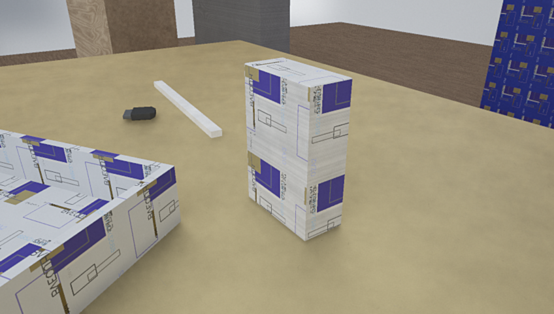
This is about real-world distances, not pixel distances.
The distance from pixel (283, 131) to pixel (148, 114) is 0.326 m.
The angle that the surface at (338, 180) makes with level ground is 90°.
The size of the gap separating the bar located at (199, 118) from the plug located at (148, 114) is 0.036 m.
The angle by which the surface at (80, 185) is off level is 90°.
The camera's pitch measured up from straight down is 65°.
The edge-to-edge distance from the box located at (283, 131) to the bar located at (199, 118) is 0.151 m.
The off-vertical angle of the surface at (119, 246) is 0°.
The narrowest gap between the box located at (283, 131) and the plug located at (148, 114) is 0.261 m.
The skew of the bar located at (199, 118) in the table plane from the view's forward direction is 30°.
